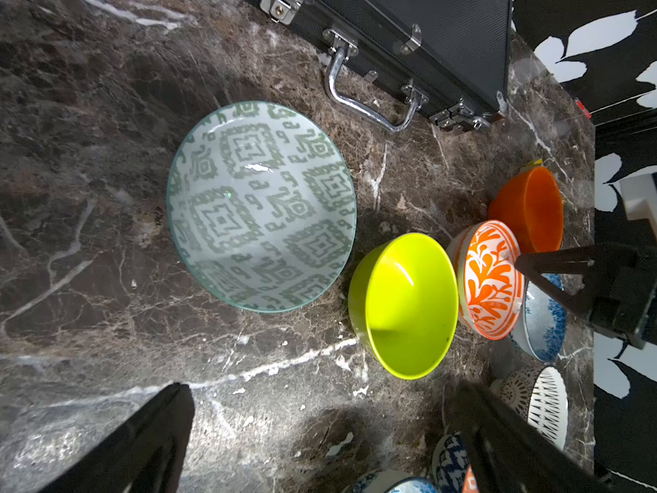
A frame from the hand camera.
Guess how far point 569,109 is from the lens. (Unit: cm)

Maybe 56.5 centimeters.

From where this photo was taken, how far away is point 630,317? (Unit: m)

Looks like 0.213 meters.

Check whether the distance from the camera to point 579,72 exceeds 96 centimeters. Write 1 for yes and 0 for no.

0

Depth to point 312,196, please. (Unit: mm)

It's 208 millimeters away.

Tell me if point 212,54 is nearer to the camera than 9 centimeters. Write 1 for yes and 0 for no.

0

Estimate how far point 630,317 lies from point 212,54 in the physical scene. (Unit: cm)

approx 36.3 centimeters

